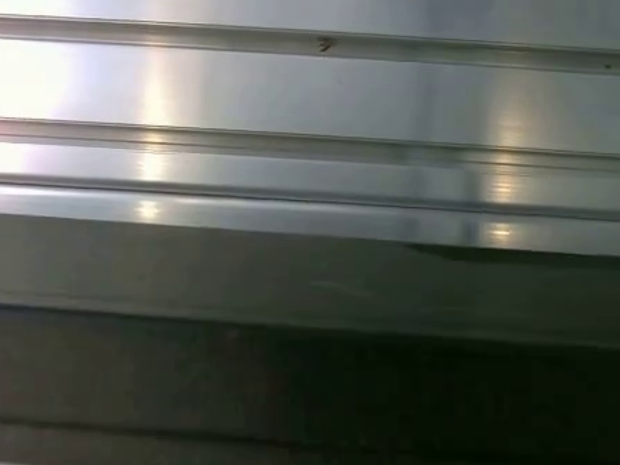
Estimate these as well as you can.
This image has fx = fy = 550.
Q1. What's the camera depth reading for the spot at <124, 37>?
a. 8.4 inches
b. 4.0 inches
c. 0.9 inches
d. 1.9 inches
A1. a

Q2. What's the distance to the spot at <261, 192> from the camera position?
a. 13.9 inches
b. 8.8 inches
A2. b

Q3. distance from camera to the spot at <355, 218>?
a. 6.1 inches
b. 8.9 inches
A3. b

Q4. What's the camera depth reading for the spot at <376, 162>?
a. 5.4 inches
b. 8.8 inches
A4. b

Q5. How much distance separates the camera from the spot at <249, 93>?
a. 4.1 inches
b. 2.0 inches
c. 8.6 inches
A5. c

